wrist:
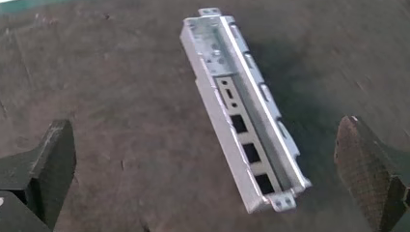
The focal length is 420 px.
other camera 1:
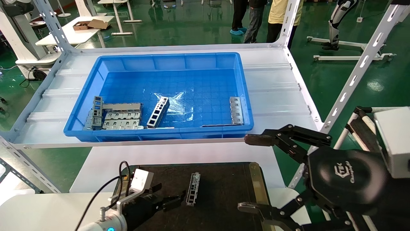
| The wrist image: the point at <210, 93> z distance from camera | 26.0 cm |
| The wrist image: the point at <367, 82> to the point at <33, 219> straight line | 27.8 cm |
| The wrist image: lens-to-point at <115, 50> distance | 27.4 cm |
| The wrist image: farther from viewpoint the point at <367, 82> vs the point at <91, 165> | The point at <367, 82> |
